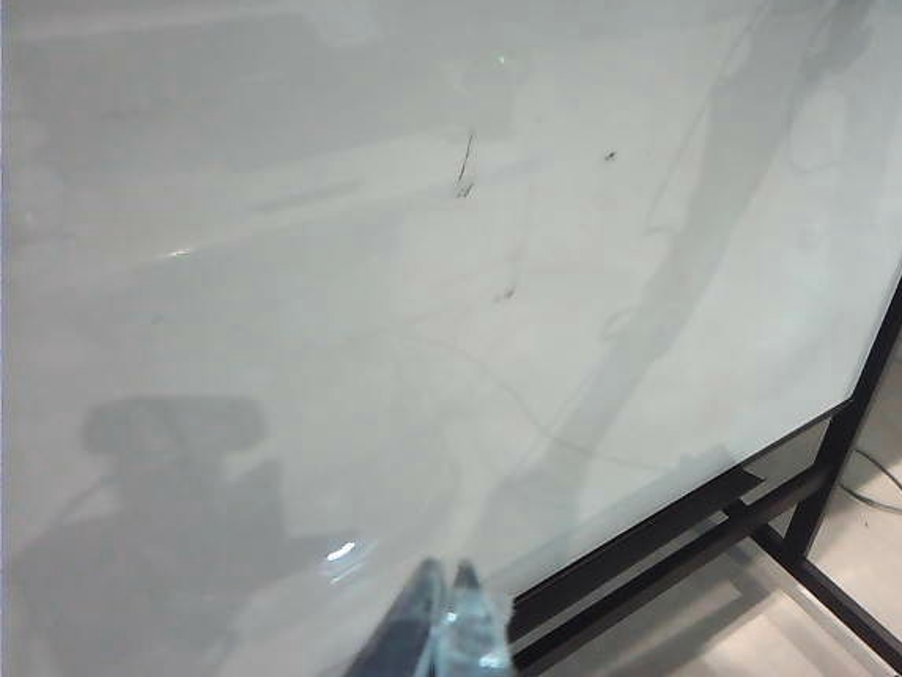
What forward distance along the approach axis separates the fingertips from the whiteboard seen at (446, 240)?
Looks like 34.8 cm.
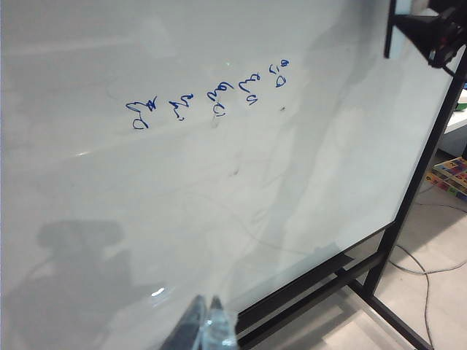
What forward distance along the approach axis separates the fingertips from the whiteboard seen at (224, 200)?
Looks like 37.1 cm.
